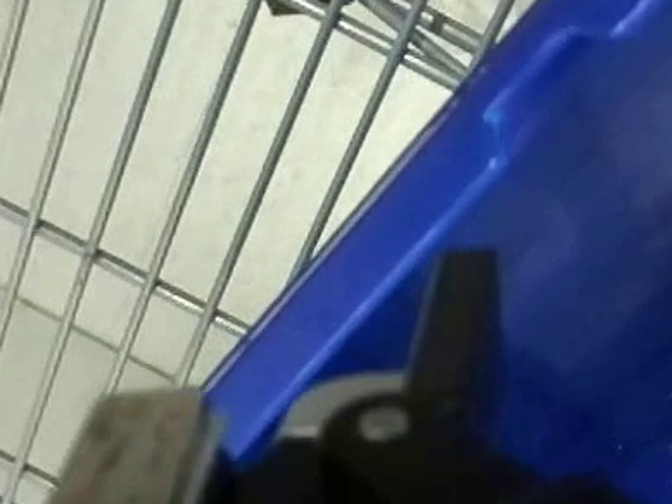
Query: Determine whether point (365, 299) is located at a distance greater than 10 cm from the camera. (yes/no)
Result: yes
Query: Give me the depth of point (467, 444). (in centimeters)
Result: Depth: 11.5 cm.
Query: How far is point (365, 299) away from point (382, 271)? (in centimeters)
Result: They're about 0.6 cm apart.
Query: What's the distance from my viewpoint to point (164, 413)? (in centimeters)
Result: Point (164, 413) sits about 12.1 cm away.
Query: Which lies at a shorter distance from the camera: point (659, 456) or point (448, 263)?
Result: The closer one is point (448, 263).
